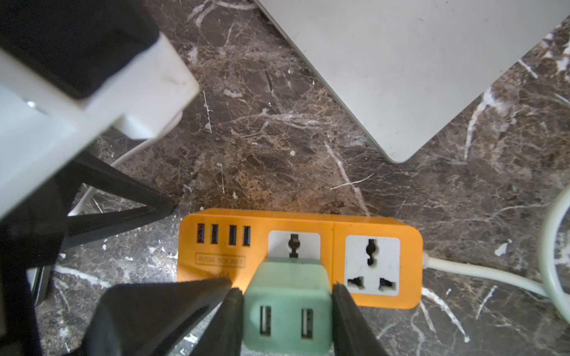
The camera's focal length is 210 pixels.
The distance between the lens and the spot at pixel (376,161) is 163 mm.
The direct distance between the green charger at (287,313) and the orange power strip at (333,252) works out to 56 mm.
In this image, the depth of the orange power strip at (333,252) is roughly 133 mm.
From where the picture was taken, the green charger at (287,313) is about 87 mm away.
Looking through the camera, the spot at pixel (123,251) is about 176 mm away.
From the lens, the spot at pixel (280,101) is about 171 mm away.
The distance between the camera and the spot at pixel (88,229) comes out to 135 mm.
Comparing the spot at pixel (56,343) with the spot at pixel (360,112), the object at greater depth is the spot at pixel (56,343).
